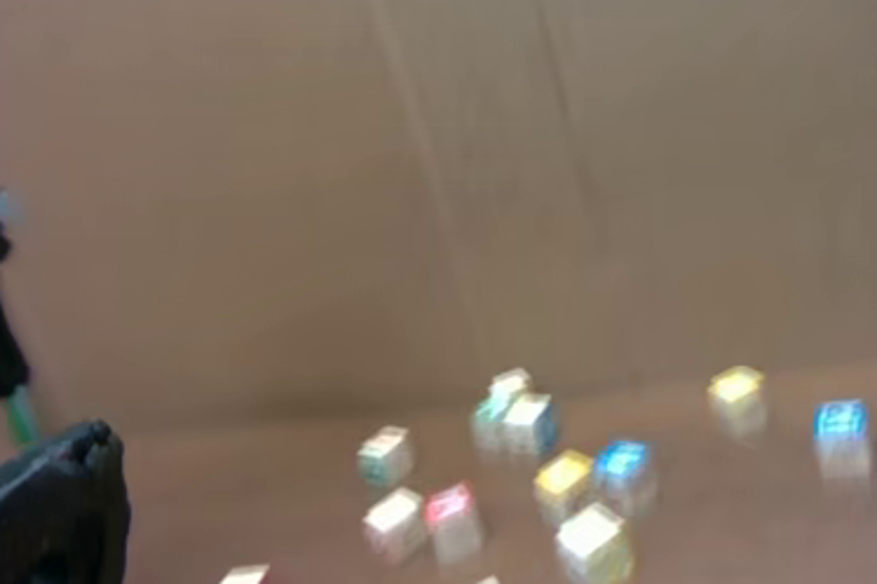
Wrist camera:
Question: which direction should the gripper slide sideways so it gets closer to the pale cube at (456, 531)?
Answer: left

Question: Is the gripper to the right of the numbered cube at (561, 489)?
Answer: no

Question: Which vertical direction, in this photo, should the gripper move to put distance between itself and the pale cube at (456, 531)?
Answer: up

